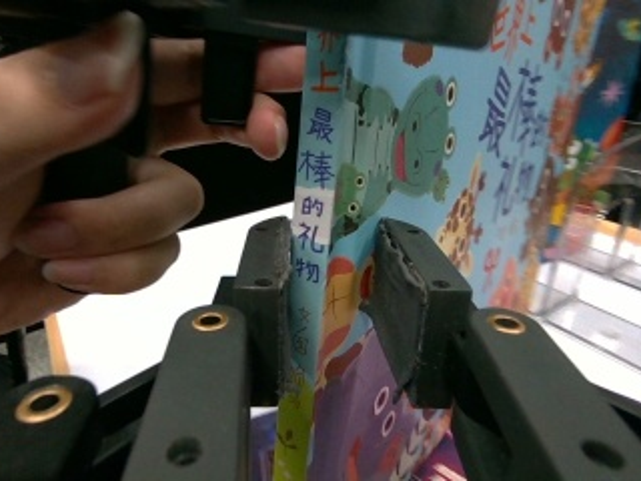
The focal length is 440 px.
the spot at x=375, y=277 distance to camera: 4.5 inches
farthest of the spot at x=59, y=97 and the spot at x=535, y=379: the spot at x=59, y=97
the spot at x=423, y=461 behind the spot at x=233, y=35 (depth): 2.4 inches
nearer item, the spot at x=195, y=95 vs the spot at x=137, y=345: the spot at x=195, y=95
d(the spot at x=233, y=35, the spot at x=59, y=97): 2.6 inches
Euclidean the spot at x=137, y=345–the spot at x=195, y=95: 8.9 inches
straight-line distance the spot at x=535, y=379 to the spot at x=375, y=277: 2.1 inches
